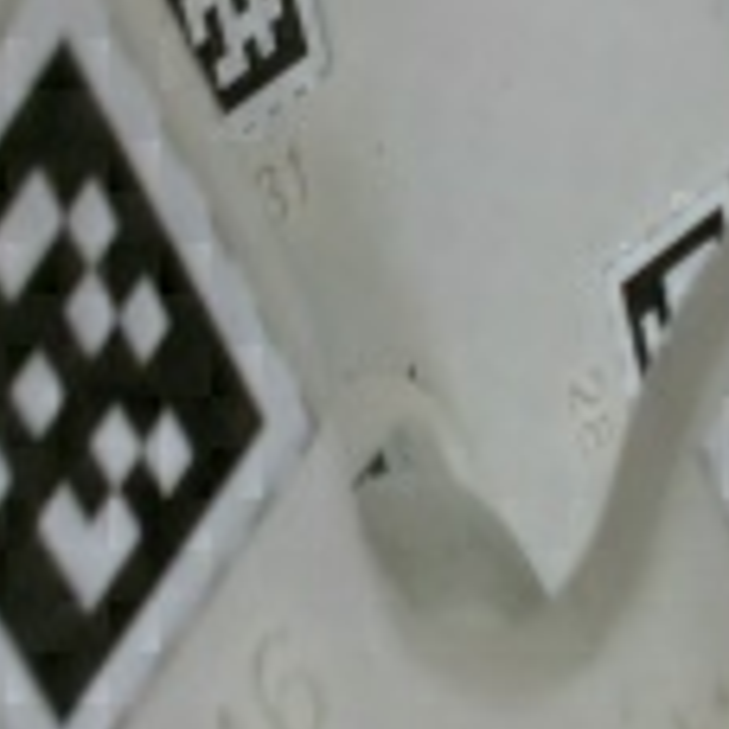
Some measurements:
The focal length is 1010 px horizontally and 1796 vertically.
If I'm looking through this camera, how far away is the spot at pixel x=681, y=47? Report lengths in centimeters. Leave out the unit. Answer: 18.5
How far is the spot at pixel x=374, y=143 located from the spot at pixel x=649, y=604? Report lengths in centimeters. Leave out the unit. Answer: 11.0
Give me the depth of the spot at pixel x=67, y=278. Report lengths in centimeters. Leave out the unit. Answer: 7.2
Give me the range from the camera to the spot at pixel x=374, y=143. Report lengths in centimeters. Leave out the unit. Answer: 18.2
Tell me the distance between the spot at pixel x=457, y=35 and the spot at pixel x=86, y=425. Report lengths in centimeters. Leave out the unit. Answer: 12.0
How far is the spot at pixel x=649, y=604 from where the picture was taken? Report lengths in centimeters. Leave out the unit. Answer: 7.9
Which object has the greater depth, the spot at pixel x=508, y=188 or the spot at pixel x=86, y=425? Answer: spot at pixel x=508, y=188
depth of the spot at pixel x=457, y=35
Report lengths in centimeters. Leave out the unit. Answer: 18.2
